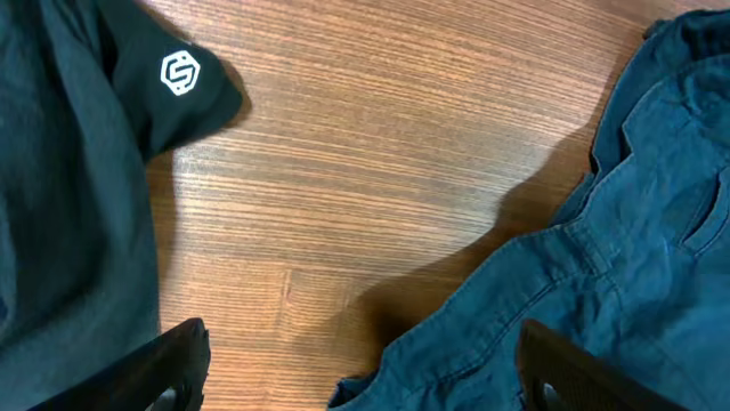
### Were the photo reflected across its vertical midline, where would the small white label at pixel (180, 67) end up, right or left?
right

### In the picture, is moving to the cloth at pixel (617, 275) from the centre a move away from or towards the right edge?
towards

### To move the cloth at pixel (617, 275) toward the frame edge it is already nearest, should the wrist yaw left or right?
left

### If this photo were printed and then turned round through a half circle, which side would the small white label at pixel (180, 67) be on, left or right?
right

